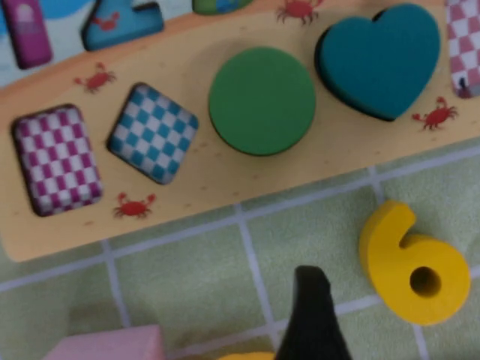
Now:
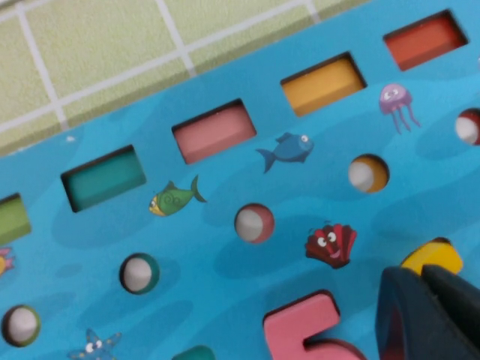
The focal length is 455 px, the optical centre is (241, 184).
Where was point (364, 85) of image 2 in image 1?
out of view
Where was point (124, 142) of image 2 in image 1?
out of view
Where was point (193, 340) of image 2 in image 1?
out of view
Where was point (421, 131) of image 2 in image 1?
out of view
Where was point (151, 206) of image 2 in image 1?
out of view
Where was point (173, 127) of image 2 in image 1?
out of view
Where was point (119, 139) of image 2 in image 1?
out of view
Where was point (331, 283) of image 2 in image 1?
out of view
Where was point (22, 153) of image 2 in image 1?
out of view
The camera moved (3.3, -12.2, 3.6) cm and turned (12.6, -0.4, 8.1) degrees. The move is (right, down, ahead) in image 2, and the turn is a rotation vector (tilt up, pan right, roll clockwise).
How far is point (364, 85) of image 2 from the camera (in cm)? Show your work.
Match in image 1: out of view, so can't triangulate
Depth ≈ 15.8 cm
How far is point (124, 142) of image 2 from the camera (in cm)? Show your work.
Match in image 1: out of view, so can't triangulate
Depth ≈ 15.6 cm
